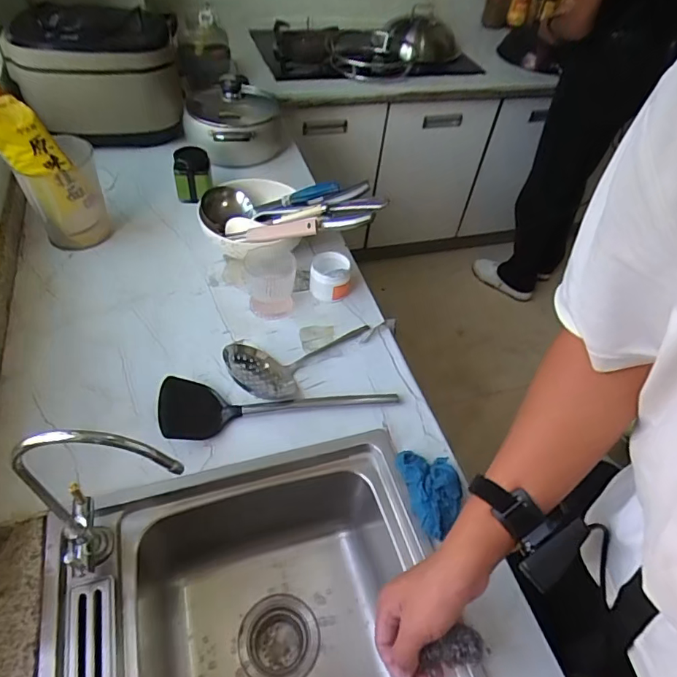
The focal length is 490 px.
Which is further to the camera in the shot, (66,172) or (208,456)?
(66,172)

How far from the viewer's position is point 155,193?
1.06m

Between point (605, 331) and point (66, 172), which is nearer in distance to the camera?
point (605, 331)

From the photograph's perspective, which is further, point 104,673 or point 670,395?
point 104,673

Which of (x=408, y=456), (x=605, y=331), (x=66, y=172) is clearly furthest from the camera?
(x=66, y=172)

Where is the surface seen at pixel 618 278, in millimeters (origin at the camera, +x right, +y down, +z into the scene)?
(204, -44, 358)

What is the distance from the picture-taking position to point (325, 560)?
738 millimetres

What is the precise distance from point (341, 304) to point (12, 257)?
1.925ft

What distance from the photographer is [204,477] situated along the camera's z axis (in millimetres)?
625

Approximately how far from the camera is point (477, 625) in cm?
54.4

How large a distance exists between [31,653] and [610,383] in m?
0.62

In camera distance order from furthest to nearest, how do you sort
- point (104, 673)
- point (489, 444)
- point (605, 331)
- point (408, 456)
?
point (489, 444) > point (408, 456) > point (104, 673) > point (605, 331)

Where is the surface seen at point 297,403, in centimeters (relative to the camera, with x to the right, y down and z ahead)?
(-5.9, 9.2, 69.9)

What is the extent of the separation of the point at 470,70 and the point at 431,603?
1826 mm

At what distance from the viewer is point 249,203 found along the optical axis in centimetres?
91.9

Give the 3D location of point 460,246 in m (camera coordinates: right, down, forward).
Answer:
(0.521, -0.393, 2.090)

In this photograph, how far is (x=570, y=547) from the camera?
43.9 cm

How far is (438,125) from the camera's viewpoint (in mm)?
1604

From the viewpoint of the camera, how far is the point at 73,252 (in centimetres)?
90.4

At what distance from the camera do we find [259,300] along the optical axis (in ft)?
2.65

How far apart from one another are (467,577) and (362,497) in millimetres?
329

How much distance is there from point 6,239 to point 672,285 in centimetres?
101.1

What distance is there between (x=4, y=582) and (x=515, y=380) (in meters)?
1.61
